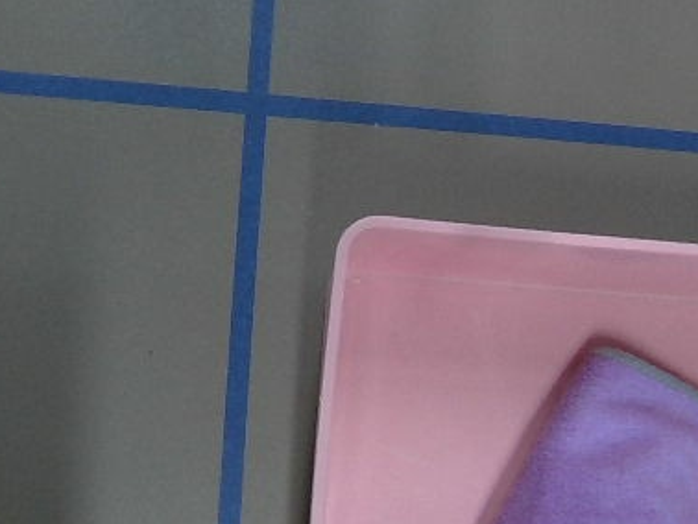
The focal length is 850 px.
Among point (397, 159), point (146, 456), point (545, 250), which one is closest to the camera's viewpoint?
point (545, 250)

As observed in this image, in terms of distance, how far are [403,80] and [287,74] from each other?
0.181ft

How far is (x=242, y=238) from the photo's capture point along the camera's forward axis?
0.39m

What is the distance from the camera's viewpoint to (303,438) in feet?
1.28

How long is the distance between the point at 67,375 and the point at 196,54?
158 mm

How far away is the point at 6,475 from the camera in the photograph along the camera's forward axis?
36.9 centimetres

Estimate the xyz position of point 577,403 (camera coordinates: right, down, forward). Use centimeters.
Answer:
(10.6, 6.6, 39.5)

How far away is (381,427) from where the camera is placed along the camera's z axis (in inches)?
15.43

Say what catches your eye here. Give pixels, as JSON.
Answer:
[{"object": "pink tray", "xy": [335, 475]}]

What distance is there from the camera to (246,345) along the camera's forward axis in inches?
15.30

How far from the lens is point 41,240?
14.96 inches

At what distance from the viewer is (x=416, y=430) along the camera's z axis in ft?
1.30

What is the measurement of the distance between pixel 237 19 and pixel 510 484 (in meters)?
0.25

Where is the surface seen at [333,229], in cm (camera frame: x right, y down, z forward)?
(-0.7, -1.5, 39.9)

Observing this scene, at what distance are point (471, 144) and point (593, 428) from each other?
0.474ft

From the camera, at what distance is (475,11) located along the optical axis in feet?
1.37

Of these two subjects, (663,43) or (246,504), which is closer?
(246,504)

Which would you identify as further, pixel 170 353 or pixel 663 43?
pixel 663 43
